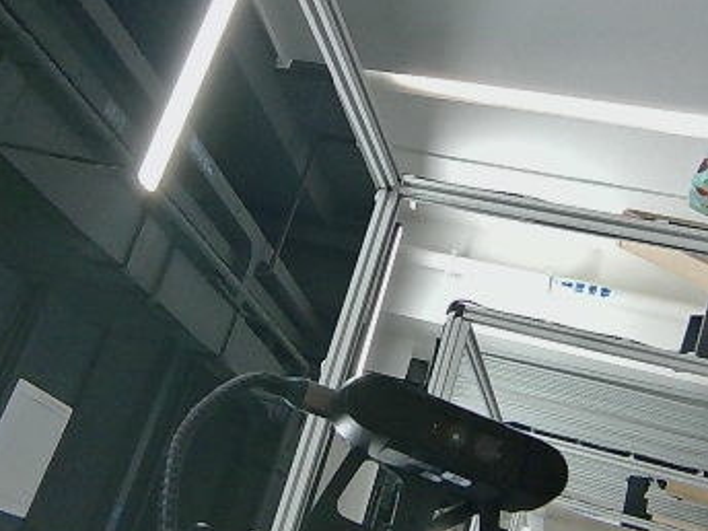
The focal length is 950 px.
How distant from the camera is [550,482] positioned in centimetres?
35.8

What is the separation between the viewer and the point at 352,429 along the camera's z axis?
0.35m

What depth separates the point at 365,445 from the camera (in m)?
0.36

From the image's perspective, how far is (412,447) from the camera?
1.152ft

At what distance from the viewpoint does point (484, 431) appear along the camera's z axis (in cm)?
36.0

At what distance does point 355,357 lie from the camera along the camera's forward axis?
1.49m

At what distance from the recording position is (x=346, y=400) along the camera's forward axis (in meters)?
0.35
